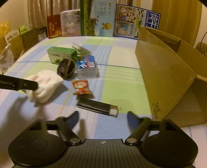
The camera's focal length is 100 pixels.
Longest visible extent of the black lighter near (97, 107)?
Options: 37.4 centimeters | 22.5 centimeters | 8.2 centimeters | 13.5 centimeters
8.2 centimeters

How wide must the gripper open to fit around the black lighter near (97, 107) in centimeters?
2.1 centimeters

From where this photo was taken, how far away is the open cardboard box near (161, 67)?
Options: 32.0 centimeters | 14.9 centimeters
14.9 centimeters

